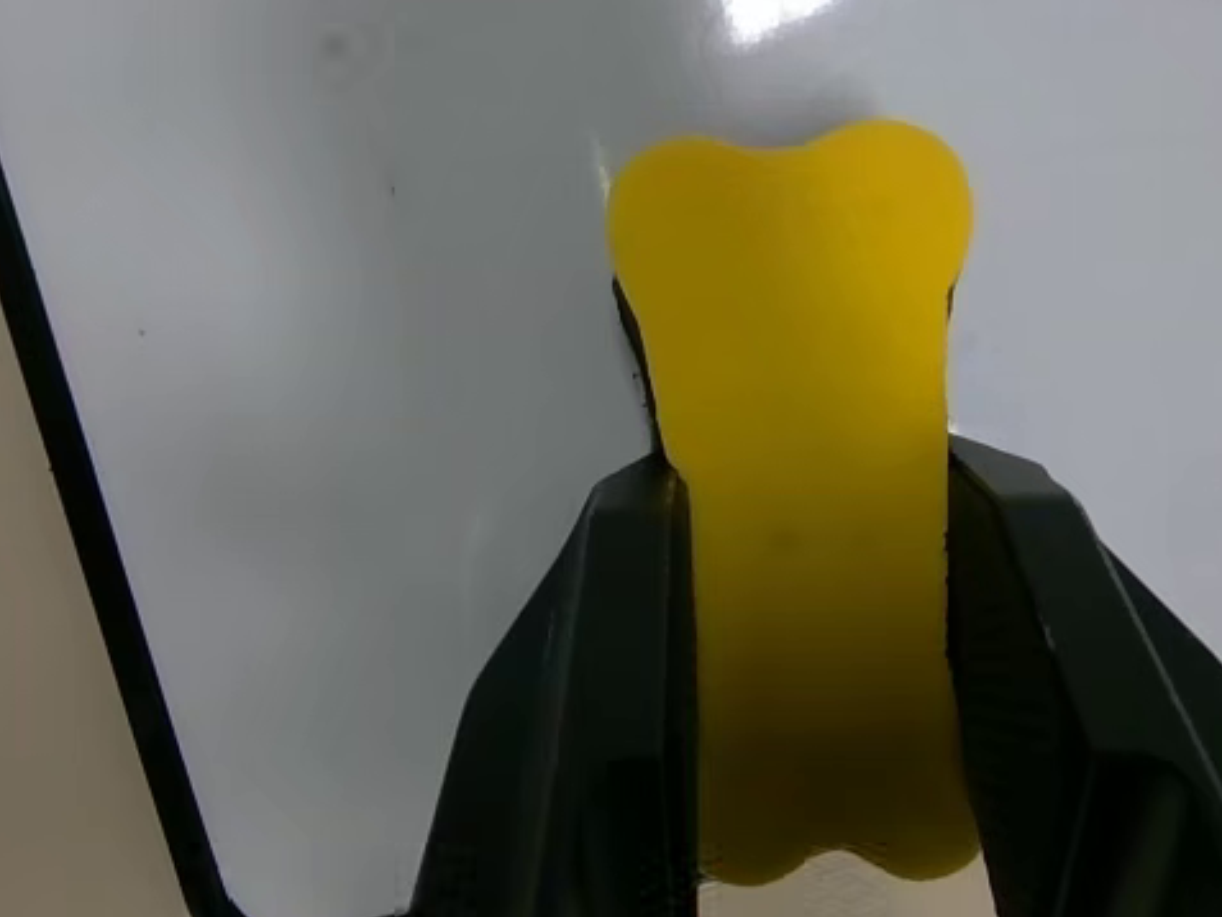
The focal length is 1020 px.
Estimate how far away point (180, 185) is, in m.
0.113
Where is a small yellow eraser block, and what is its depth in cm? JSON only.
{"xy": [787, 275], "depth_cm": 8.7}
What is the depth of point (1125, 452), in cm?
11.4
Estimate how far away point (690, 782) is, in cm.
6.8
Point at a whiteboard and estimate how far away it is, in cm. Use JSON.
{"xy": [326, 44], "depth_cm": 11.2}
